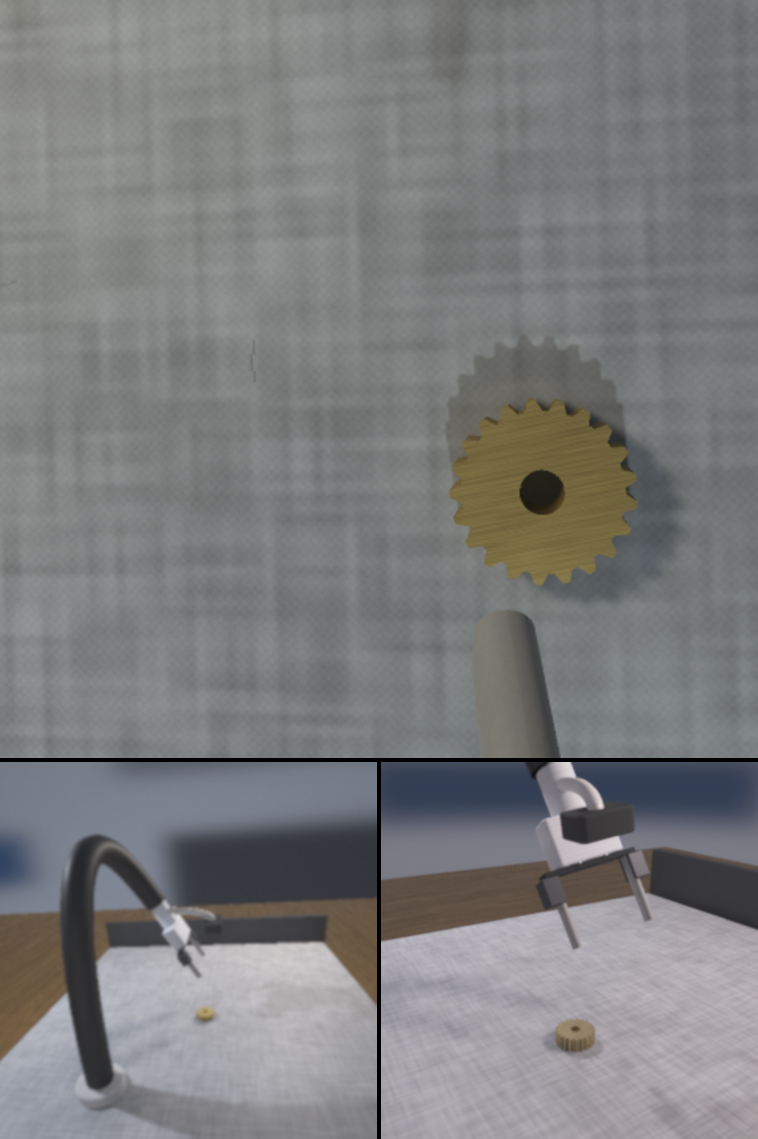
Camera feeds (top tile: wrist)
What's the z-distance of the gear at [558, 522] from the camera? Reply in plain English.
Its depth is about 0.208 m.
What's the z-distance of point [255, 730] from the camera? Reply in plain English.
Its depth is about 0.237 m.
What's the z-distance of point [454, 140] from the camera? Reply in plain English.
Its depth is about 0.227 m.
